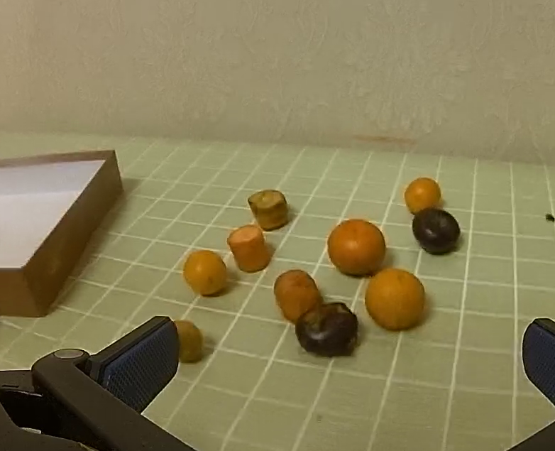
Query: As seen in the photo, which lies farther from the camera: point x=268, y=123 or point x=50, y=213? Tell me briefly.
Result: Point x=268, y=123 is deeper.
Query: Could you estimate how far point x=386, y=279 is from the camera in centimeters? Roughly is fine. Tell me briefly.
Result: Its depth is about 34 centimeters.
Query: Could you check if point x=122, y=78 is closer to the camera than 34 centimeters?
Result: No
